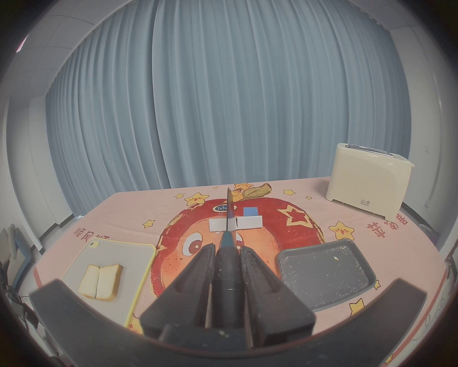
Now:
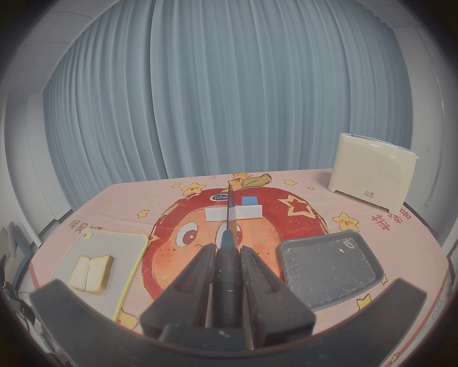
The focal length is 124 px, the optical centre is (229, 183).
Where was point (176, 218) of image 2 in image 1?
[181, 228]
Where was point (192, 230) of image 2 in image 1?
[197, 240]
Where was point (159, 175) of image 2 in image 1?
[161, 183]
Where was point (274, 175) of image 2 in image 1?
[274, 184]
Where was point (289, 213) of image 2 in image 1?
[288, 224]
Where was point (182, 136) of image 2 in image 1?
[184, 145]
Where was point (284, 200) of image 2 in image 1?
[284, 210]
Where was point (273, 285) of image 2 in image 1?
on the gripper
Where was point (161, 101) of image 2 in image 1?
[163, 111]
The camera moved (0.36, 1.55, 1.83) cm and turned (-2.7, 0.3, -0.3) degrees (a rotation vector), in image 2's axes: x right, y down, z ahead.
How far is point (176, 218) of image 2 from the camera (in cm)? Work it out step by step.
In image 1: (181, 228)
Lens distortion: small
Without the rotation = (181, 228) rotated by (2.7, -0.3, 0.3) degrees = (181, 221)
Parallax in x = 181 - 176 = 5 px, too small to triangulate
Estimated depth ≈ 26.5 cm
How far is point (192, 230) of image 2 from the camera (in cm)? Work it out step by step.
In image 1: (197, 240)
Lens distortion: small
Without the rotation = (197, 240) rotated by (2.7, -0.3, 0.3) degrees = (197, 233)
Parallax in x = 197 - 192 = 5 px, too small to triangulate
Estimated depth ≈ 22.8 cm
